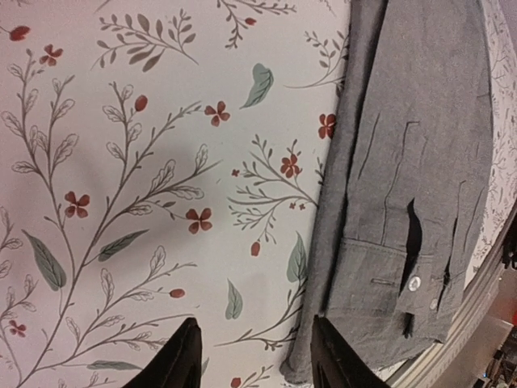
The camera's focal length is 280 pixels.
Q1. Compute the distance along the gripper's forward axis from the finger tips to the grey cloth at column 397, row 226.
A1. 8.4 centimetres

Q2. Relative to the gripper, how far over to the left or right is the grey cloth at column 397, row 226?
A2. 9.8 centimetres right

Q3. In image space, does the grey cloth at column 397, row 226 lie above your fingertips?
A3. yes

